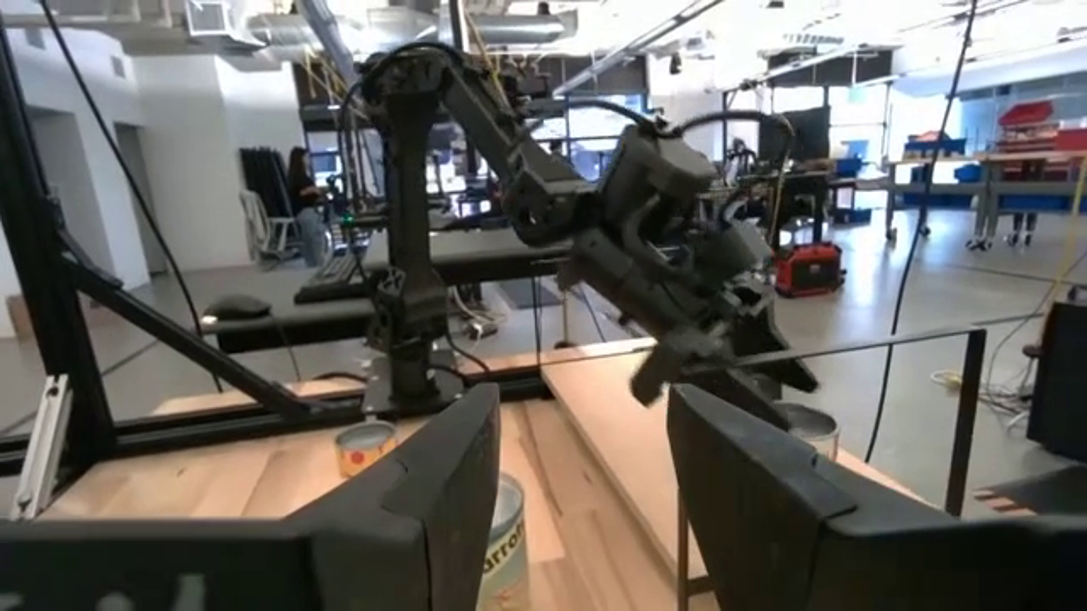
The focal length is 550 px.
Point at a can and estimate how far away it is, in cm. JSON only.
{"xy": [367, 440], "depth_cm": 56.8}
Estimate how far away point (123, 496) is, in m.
0.546
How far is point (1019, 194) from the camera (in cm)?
425.7
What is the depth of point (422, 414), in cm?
68.1
